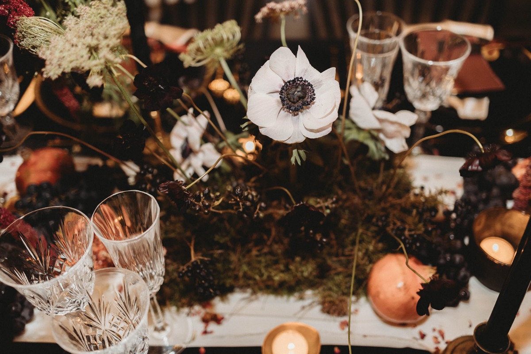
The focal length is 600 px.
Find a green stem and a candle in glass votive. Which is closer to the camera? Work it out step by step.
Green stem: at (143, 119), depth ≈ 55.9 cm
Candle in glass votive: at (498, 249), depth ≈ 65.2 cm
Compare the depths: 55.9 < 65.2
Closer: green stem
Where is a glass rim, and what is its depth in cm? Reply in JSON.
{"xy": [430, 61], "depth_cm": 68.3}
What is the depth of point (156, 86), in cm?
55.3
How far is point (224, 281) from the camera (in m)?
0.660
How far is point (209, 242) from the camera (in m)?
0.665
